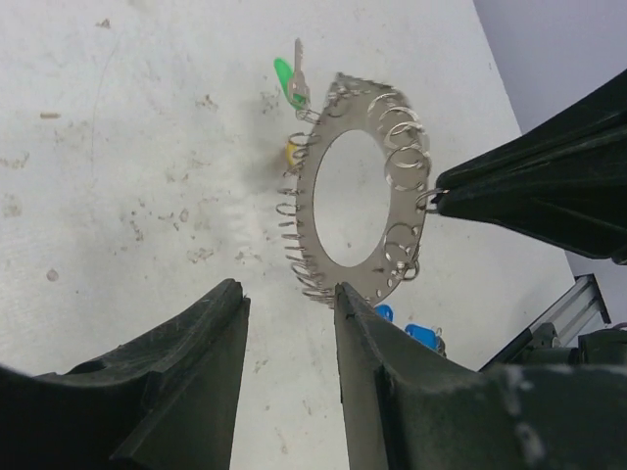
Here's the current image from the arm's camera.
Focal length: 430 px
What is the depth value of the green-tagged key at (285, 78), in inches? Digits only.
16.4
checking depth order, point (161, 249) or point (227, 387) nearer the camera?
point (227, 387)
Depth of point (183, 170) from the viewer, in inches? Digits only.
13.2
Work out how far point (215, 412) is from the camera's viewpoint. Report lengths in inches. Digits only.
3.9
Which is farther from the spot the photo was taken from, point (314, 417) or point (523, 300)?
point (523, 300)
